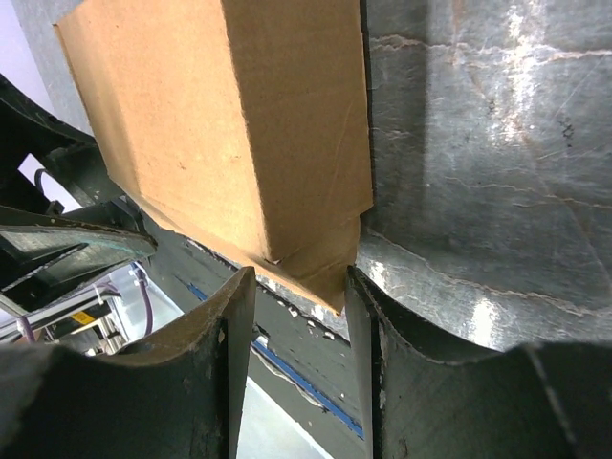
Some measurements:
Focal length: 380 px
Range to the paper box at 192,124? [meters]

0.120

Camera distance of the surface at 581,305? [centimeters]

10.3

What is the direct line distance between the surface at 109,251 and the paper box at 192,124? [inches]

5.0

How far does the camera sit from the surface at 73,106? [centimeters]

48.3

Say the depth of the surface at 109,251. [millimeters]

213

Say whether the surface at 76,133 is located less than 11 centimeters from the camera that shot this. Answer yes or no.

no

